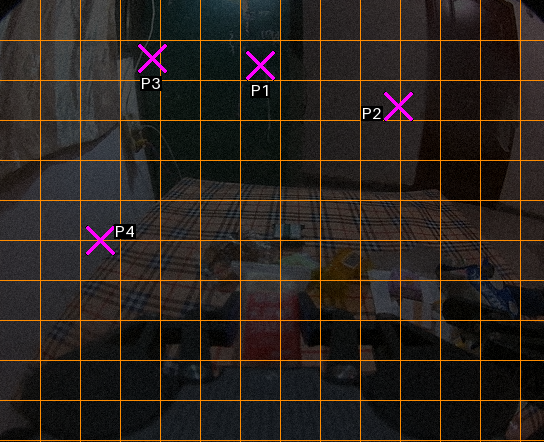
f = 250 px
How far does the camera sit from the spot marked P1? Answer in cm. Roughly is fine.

71 centimeters.

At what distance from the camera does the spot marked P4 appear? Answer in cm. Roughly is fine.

75 centimeters.

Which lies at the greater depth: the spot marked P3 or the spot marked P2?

The spot marked P2.

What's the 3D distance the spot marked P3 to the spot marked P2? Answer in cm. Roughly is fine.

147 centimeters.

